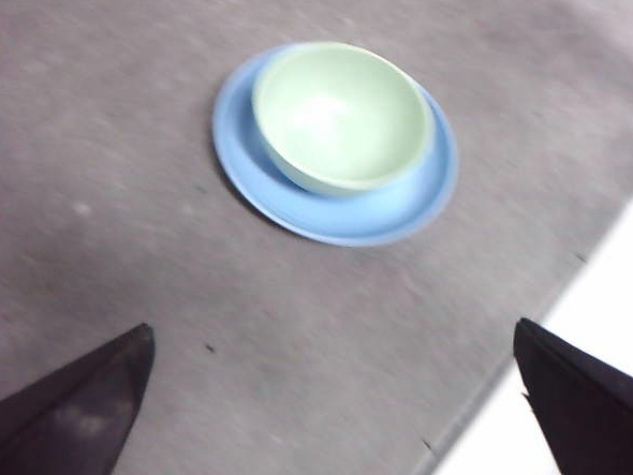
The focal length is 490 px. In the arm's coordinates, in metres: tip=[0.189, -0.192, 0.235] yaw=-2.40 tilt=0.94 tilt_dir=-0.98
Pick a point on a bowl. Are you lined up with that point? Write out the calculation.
Bowl: pixel (343, 118)
Spot straight below the gripper: (269, 451)
Gap right in the picture ~ 0.045 m
Gap up in the picture ~ 0.270 m
Picture right, in the arm's axes = (cos(yaw), sin(yaw)) = (cos(-2.40), sin(-2.40)) = (-0.737, -0.675)
Picture up, in the arm's axes = (-sin(yaw), cos(yaw)) = (0.675, -0.737)
Move = gap right * picture right + gap up * picture up = 0.045 * (-0.737, -0.675) + 0.270 * (0.675, -0.737) = (0.149, -0.229) m
Target = tip + move = (0.189, -0.192) + (0.149, -0.229) = (0.338, -0.421) m
Length of the move = sqrt(0.149**2 + (-0.229)**2) = 0.273 m
Lined up (within 0.02 m)? 0.273 >= 0.02, so no
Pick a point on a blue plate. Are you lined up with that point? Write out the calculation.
Blue plate: pixel (379, 217)
Spot straight below the gripper: (269, 451)
Gap right in the picture ~ 0.073 m
Gap up in the picture ~ 0.170 m
Picture right, in the arm's axes = (cos(yaw), sin(yaw)) = (cos(-2.40), sin(-2.40)) = (-0.737, -0.675)
Picture up, in the arm's axes = (-sin(yaw), cos(yaw)) = (0.675, -0.737)
Move = gap right * picture right + gap up * picture up = 0.073 * (-0.737, -0.675) + 0.170 * (0.675, -0.737) = (0.061, -0.175) m
Target = tip + move = (0.189, -0.192) + (0.061, -0.175) = (0.250, -0.367) m
Length of the move = sqrt(0.061**2 + (-0.175)**2) = 0.185 m
Lined up (within 0.02 m)? 0.185 >= 0.02, so no
